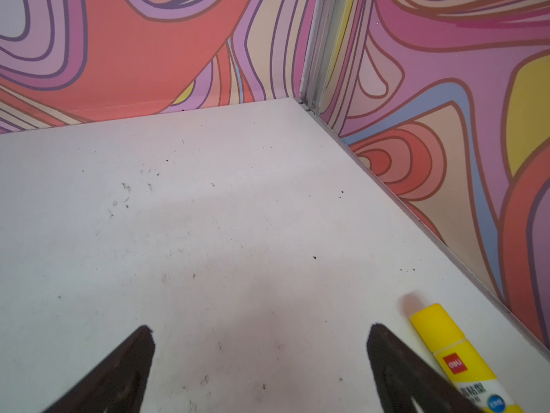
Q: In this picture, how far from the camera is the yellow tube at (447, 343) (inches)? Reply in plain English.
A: The range from the camera to the yellow tube at (447, 343) is 6.9 inches.
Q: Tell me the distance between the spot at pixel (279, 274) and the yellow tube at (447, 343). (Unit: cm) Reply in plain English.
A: The straight-line distance between the spot at pixel (279, 274) and the yellow tube at (447, 343) is 13.1 centimetres.
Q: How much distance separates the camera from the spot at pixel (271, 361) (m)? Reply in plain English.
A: The z-distance from the camera to the spot at pixel (271, 361) is 0.172 metres.
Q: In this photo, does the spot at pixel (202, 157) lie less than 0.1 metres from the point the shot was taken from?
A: no
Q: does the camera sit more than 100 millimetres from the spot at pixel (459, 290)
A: yes
